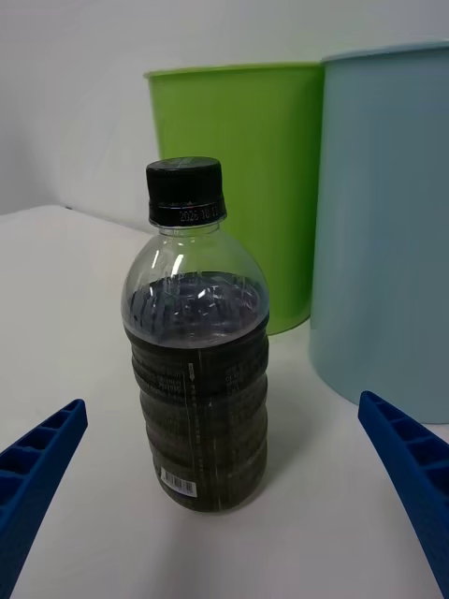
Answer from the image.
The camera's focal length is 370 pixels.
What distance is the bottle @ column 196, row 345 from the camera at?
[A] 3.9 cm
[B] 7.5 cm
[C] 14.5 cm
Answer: C
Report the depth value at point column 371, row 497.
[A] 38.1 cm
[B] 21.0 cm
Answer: B
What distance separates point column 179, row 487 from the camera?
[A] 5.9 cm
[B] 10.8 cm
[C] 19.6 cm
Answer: C
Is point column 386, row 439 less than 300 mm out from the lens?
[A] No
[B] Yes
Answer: B
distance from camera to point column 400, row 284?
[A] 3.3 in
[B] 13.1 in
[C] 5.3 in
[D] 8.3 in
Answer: D
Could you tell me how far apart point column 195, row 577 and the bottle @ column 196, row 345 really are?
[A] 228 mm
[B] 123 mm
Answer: B
